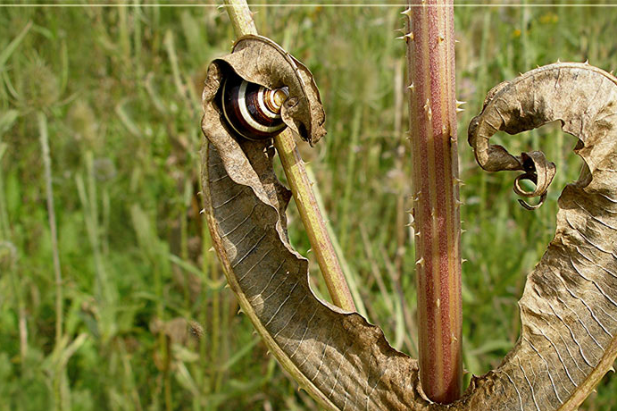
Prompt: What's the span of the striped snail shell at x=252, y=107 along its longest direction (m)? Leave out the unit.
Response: 0.020

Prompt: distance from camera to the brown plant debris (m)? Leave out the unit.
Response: 0.278

